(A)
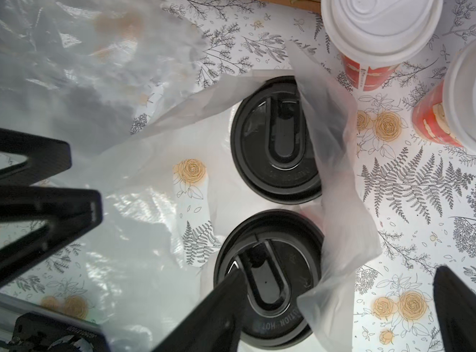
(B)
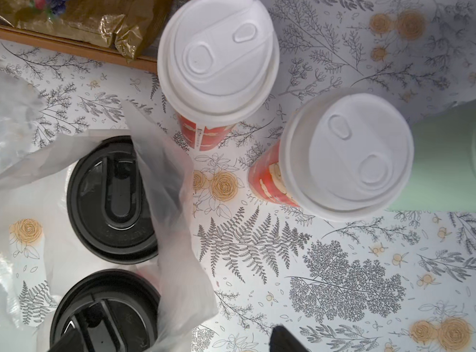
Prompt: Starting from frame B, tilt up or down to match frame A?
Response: down

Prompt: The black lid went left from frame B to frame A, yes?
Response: no

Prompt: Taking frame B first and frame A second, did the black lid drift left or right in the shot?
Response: right

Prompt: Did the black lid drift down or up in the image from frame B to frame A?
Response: up

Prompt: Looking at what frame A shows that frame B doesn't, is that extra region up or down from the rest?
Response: down

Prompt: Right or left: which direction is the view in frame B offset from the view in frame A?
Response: right

